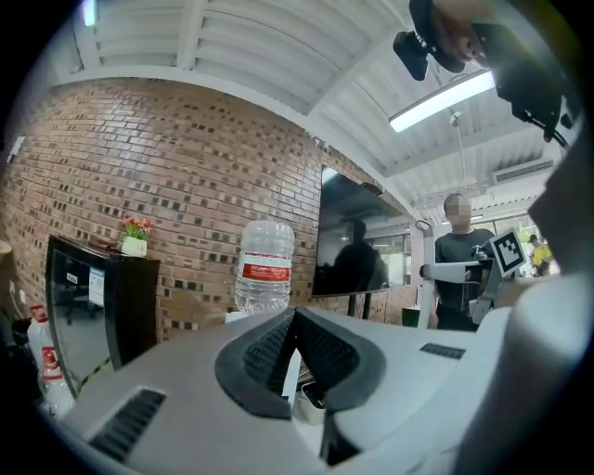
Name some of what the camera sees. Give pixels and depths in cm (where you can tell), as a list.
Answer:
- water dispenser [264,264]
- screen [357,246]: 83.0 cm
- standing person [454,249]

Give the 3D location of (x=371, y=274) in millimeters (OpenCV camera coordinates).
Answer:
(508, 281, 879)

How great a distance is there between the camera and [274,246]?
0.59 meters

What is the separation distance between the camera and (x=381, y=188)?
2.15m

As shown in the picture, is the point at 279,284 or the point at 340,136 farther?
the point at 340,136

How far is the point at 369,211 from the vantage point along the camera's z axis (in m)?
0.96

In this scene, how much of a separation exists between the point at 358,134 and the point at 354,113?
38.5 centimetres

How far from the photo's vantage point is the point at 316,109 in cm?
132.4

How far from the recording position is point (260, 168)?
3.281 ft

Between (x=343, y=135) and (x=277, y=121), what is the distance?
118.7 cm

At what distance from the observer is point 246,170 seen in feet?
3.08

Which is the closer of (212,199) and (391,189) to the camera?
(212,199)

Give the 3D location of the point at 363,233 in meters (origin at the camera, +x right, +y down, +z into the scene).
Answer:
(0.432, -0.002, 0.876)

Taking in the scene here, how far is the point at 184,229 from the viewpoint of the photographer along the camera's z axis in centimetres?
69.2

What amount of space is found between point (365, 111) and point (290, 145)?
1.24 meters

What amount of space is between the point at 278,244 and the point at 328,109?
1.93 m

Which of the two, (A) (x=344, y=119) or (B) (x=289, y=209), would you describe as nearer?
(B) (x=289, y=209)

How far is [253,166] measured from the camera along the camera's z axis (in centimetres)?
97.3
